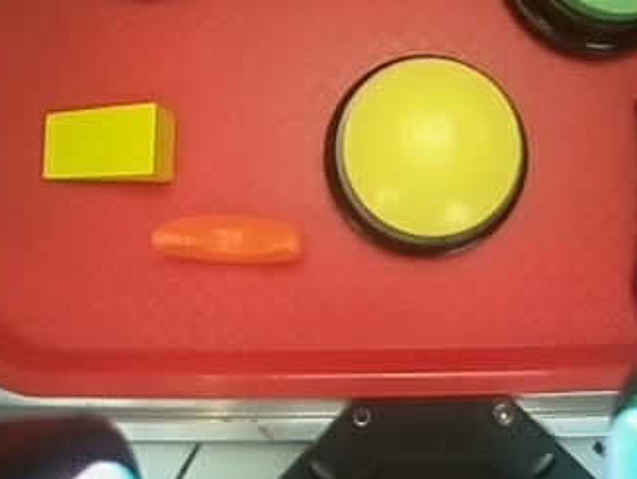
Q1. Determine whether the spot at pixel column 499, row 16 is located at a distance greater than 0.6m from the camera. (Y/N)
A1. N

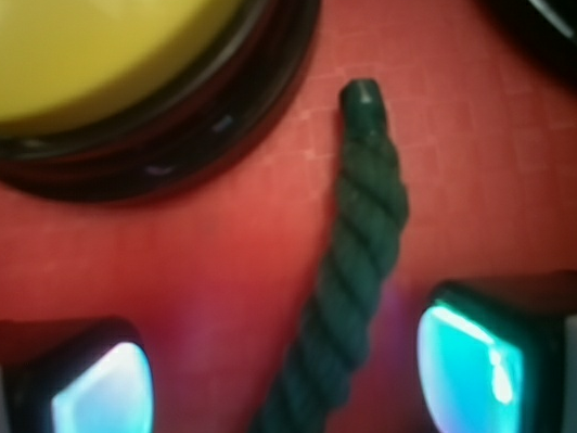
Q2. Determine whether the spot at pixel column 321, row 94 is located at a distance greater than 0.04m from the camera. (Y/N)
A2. Y

